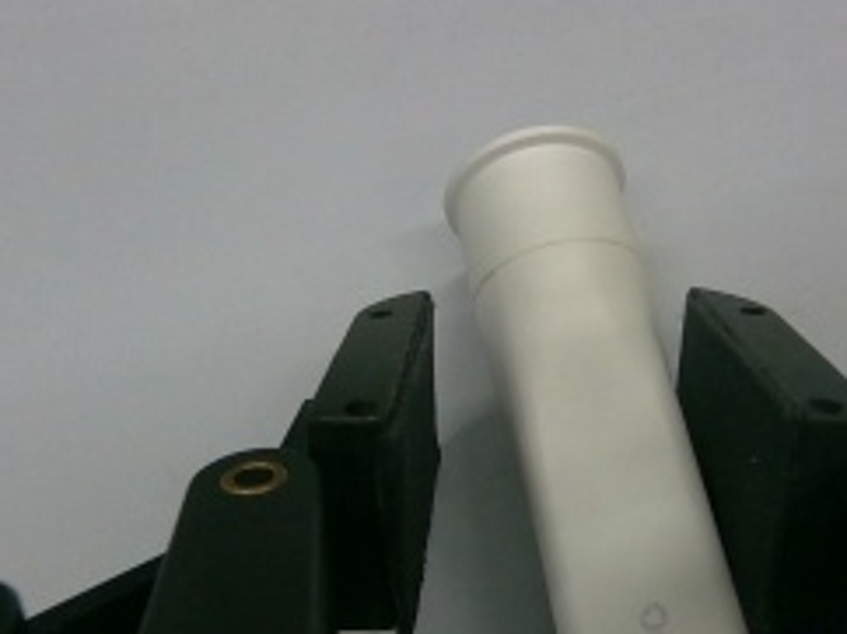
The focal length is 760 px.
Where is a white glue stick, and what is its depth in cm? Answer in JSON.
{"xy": [603, 499], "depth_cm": 7.8}
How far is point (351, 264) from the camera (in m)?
0.128
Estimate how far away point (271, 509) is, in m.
0.067
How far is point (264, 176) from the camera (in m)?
0.139
